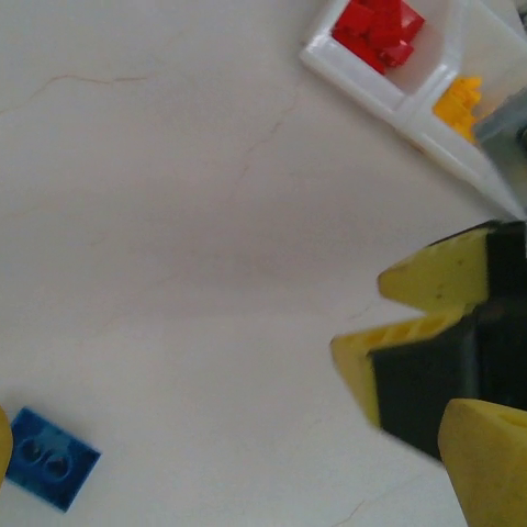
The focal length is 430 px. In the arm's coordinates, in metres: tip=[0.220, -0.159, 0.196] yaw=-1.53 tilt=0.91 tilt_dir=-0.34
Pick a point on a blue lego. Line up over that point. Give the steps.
Blue lego: at (53, 473)
Spot straight below the gripper: (86, 429)
Error right in the image ≈ -0.017 m
Error up in the image ≈ -0.021 m
Image right, in the arm's axes = (cos(yaw), sin(yaw)) = (cos(-1.53), sin(-1.53)) = (0.041, -0.999)
Image up, in the arm's axes = (-sin(yaw), cos(yaw)) = (0.999, 0.041)
Move = error right × image right + error up × image up = -0.017 × (0.041, -0.999) + (-0.021) × (0.999, 0.041) = (-0.022, 0.016) m
Goal = tip + move = (0.220, -0.159) + (-0.022, 0.016) = (0.198, -0.143) m
Length of the move = √((-0.022)² + 0.016²) = 0.027 m
Lined up to begin with (within 0.02 m)? 0.027 ≥ 0.02, so no
